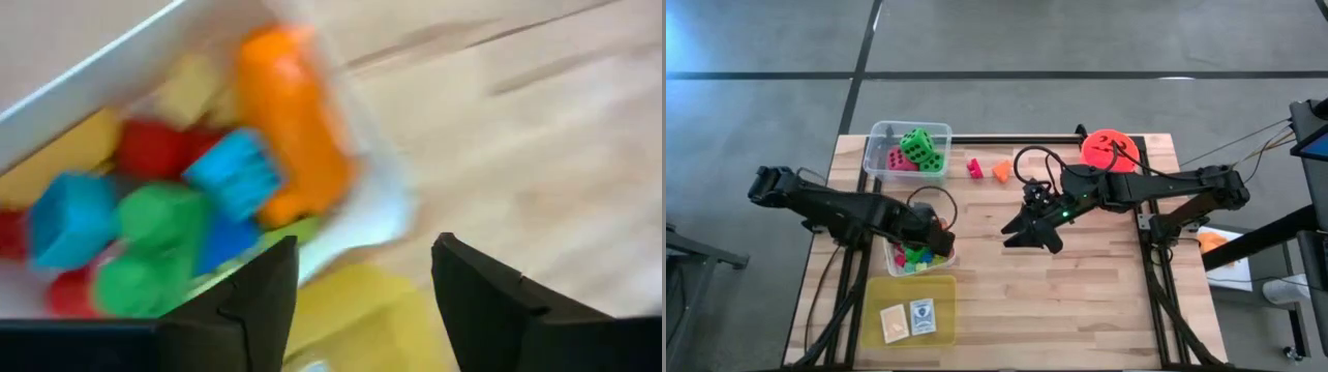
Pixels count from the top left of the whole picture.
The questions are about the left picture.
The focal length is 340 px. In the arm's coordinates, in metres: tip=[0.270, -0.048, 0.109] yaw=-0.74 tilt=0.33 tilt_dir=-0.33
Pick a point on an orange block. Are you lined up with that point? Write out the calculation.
Orange block: at (295, 118)
Going straight down, the gripper lands at: (310, 195)
Gap right in the image ≈ -0.011 m
Gap up in the image ≈ 0.040 m
Image right, in the arm's axes = (cos(yaw), sin(yaw)) = (cos(-0.74), sin(-0.74)) = (0.738, -0.674)
Image up, in the arm's axes = (-sin(yaw), cos(yaw)) = (0.674, 0.738)
Move = gap right · image right + gap up · image up = -0.011 · (0.738, -0.674) + 0.040 · (0.674, 0.738) = (0.019, 0.037) m
Goal = tip + move = (0.270, -0.048) + (0.019, 0.037) = (0.289, -0.011) m
Distance to move = √(0.019² + 0.037²) = 0.042 m
Lined up (within 0.02 m)? 0.042 ≥ 0.02, so no
